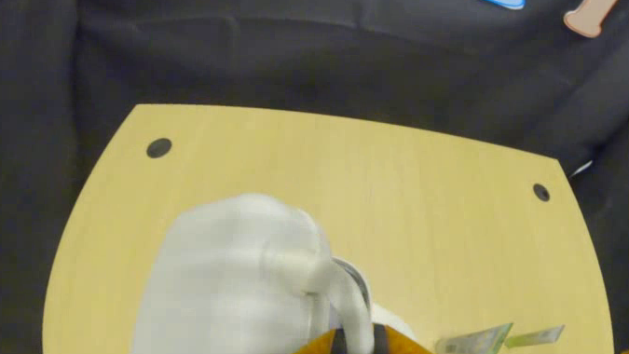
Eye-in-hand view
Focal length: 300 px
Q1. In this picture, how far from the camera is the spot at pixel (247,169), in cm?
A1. roughly 60.8cm

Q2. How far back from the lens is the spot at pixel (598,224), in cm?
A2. roughly 73.1cm

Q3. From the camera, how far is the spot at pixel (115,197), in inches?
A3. roughly 20.9in

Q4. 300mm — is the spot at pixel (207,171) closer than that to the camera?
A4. nope

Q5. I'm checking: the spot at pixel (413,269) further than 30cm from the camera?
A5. yep

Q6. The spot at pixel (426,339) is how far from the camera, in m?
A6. roughly 0.395m

